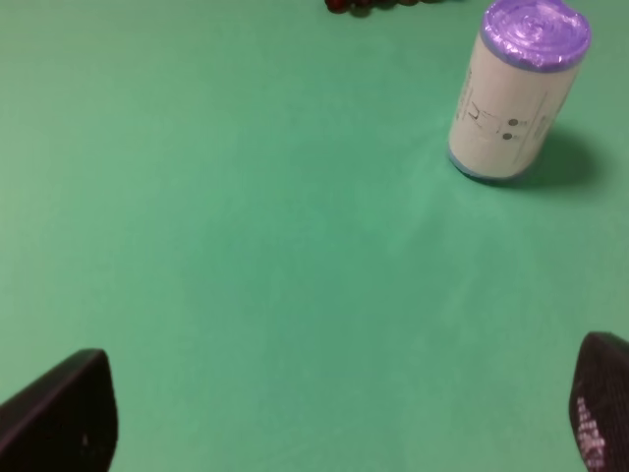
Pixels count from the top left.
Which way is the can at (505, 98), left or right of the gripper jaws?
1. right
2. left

1

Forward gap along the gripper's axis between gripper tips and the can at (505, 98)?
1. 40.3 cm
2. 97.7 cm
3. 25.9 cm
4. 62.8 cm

3

